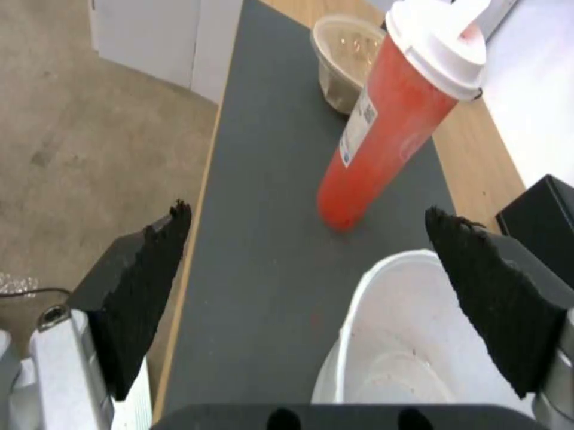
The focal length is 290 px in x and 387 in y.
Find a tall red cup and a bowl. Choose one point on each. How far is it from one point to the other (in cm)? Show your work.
Tall red cup: pixel (399, 108), depth ≈ 24.3 cm
Bowl: pixel (345, 42), depth ≈ 48.2 cm
Offset in the image plane ≈ 14.9 cm
Depth offset = 48.2 - 24.3 = 23.9 cm
Straight-line distance = √(offset in the image plane² + depth offset²) = √(14.9² + 23.9²) = 28.2 cm
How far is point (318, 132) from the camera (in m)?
0.443
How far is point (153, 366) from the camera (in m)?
0.888
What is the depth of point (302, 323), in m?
0.291
